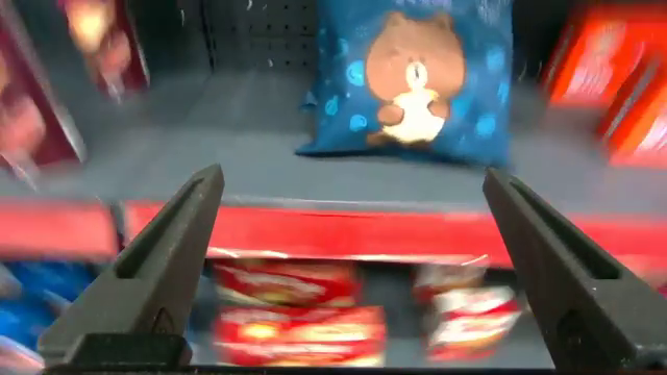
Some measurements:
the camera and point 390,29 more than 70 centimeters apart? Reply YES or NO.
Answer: NO
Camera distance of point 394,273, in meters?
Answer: 0.716 meters
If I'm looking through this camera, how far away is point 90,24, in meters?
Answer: 0.386 meters
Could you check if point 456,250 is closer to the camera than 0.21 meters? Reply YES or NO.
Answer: NO
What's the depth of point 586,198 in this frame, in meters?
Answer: 0.294 meters
